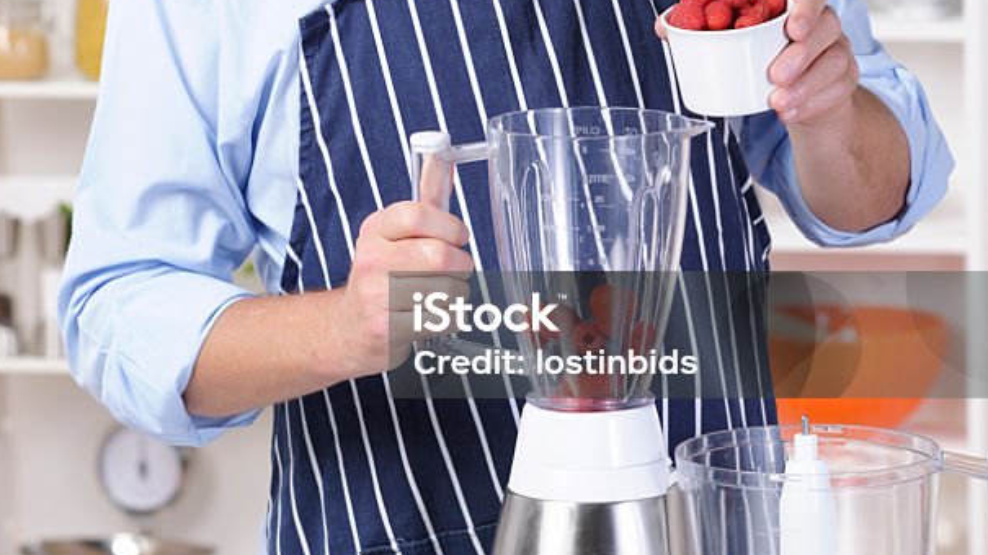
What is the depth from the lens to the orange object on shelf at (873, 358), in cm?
349.8
